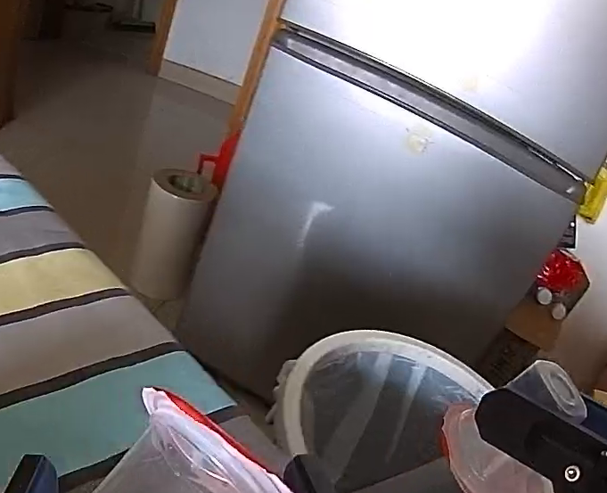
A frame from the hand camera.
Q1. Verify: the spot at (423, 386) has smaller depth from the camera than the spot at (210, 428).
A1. no

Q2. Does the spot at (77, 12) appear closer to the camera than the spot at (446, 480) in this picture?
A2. no

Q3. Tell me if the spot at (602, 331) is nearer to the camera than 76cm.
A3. no

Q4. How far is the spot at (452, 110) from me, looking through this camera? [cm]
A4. Somewhere near 69.6cm.

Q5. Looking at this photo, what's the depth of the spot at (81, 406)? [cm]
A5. Roughly 23.1cm.

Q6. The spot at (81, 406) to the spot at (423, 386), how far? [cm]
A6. Close to 33.0cm.

